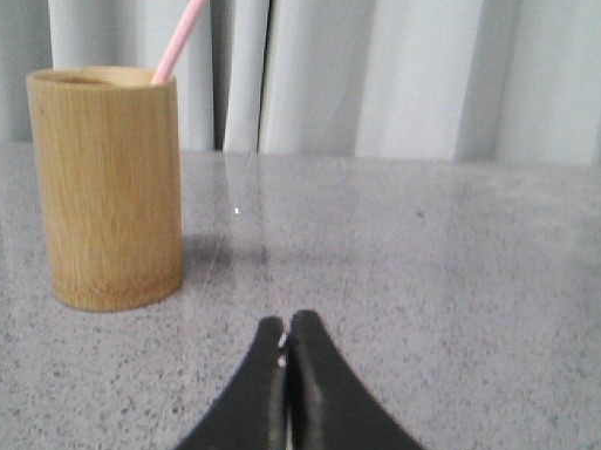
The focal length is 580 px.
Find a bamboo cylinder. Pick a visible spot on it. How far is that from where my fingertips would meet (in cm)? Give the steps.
Where the fingertips would meet: at (300, 358), depth ≈ 11.7 cm
Bamboo cylinder: at (110, 185), depth ≈ 31.0 cm
Ahead = object depth − fingertip depth = 31.0 − 11.7 = 19.3 cm
Right of the fingertips ≈ -9.7 cm
Down from the fingertips ≈ -3.9 cm
Straight-line distance = √(ahead² + right² + down²) = √(19.3² + (-9.7)² + (-3.9)²) = 21.9 cm
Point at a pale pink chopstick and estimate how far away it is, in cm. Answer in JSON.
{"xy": [193, 8], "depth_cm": 30.6}
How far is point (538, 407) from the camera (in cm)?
27.0
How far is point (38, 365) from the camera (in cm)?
28.6
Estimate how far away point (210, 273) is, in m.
0.385
